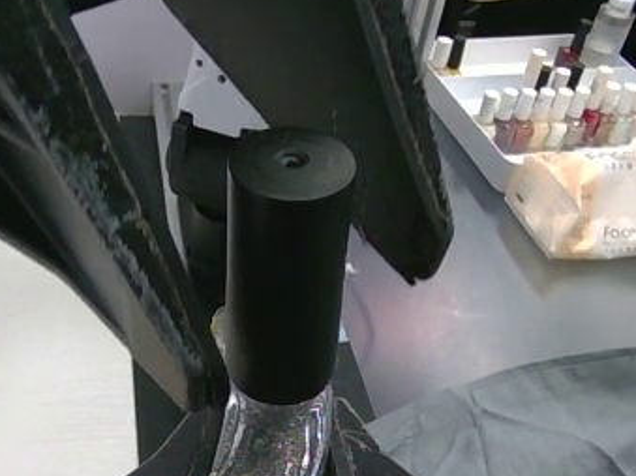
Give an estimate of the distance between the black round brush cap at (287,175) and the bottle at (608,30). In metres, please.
Around 0.931 metres.

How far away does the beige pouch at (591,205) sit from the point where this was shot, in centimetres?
The depth is 65.3 centimetres.

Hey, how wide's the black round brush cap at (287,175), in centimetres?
About 1.4 centimetres, judging by the image.

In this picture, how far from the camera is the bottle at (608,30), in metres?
The bottle at (608,30) sits about 0.860 metres away.

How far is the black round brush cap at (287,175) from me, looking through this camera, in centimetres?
Around 8.2 centimetres.

